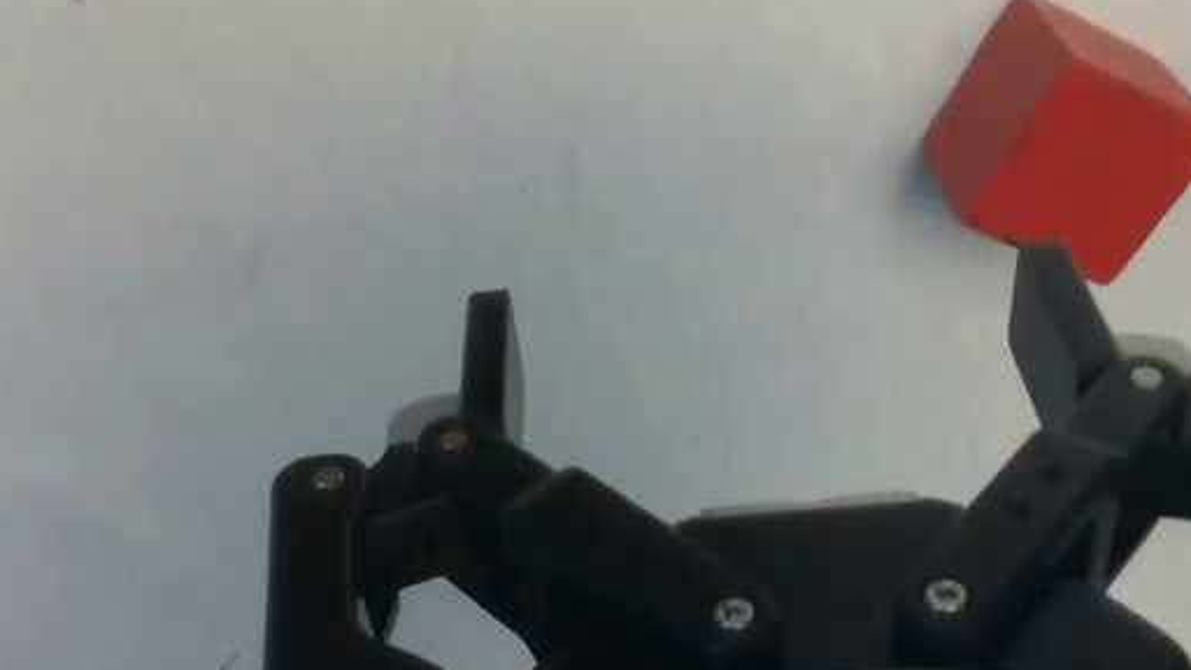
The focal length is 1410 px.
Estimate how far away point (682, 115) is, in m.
0.394
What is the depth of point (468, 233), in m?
0.414
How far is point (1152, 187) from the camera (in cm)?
35.7
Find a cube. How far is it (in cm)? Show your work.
Position in the image: (1066, 140)
Opposite edges: (962, 78), (1169, 207)
Size in pixels = √((1169 − 962)² + (207 − 78)²) = 244 px
Real size ≈ 6.5 cm
Distance from the camera = focal length × real size ÷ size in pixels = 1410 × 6.5 ÷ 244 = 37.6 cm
